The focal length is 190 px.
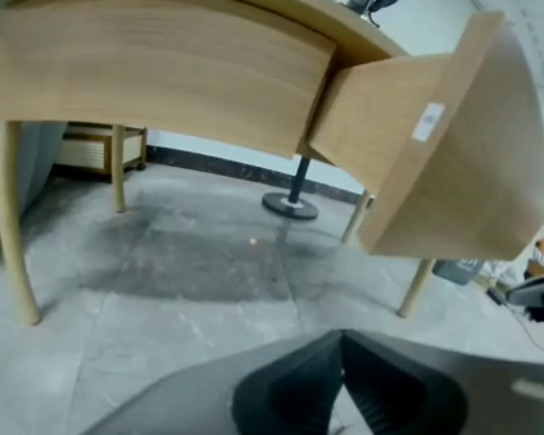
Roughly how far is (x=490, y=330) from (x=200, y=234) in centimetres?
105.5

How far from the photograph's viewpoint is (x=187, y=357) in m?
0.273

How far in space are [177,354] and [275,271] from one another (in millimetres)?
299

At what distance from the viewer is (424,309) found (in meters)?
0.430

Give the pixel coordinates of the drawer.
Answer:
[442,146]

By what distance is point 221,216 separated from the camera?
2.363ft

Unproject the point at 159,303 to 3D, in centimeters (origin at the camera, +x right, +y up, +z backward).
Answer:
(-22.4, -15.6, -35.4)

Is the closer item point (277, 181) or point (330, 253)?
point (330, 253)

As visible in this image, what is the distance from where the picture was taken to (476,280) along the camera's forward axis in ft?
2.089

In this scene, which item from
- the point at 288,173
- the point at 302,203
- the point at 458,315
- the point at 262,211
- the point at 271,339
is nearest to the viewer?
the point at 271,339

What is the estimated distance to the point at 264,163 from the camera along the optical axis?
3.784 ft

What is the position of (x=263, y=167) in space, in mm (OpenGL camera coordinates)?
(-54, 293, -1161)

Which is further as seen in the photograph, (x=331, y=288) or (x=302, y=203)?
(x=302, y=203)

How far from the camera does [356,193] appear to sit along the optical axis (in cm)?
131.4

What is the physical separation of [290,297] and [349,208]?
968mm

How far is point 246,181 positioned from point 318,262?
73.7 cm

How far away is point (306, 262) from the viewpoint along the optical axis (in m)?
0.573

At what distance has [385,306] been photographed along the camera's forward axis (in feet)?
1.438
